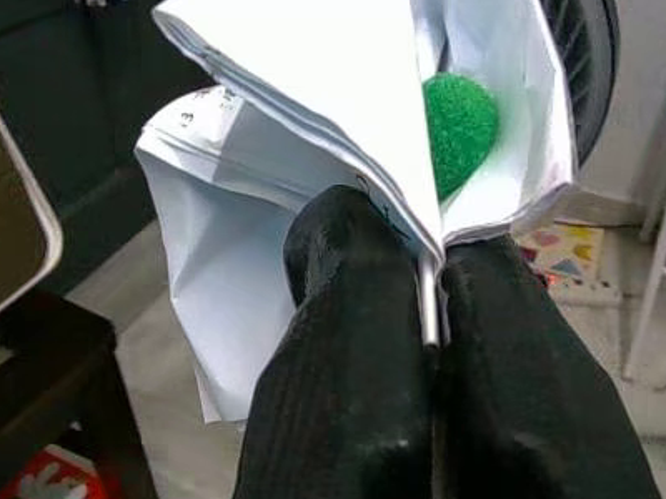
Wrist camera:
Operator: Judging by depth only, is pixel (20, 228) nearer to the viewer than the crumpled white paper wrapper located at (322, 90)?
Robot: no
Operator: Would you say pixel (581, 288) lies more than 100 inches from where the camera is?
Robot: no
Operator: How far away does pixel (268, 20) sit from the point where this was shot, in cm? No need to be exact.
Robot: about 9 centimeters
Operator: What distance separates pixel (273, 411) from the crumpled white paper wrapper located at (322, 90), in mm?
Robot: about 39 millimeters
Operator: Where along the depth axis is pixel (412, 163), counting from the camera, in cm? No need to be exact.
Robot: about 8 centimeters
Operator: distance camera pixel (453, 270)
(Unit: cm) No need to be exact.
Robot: about 8 centimeters
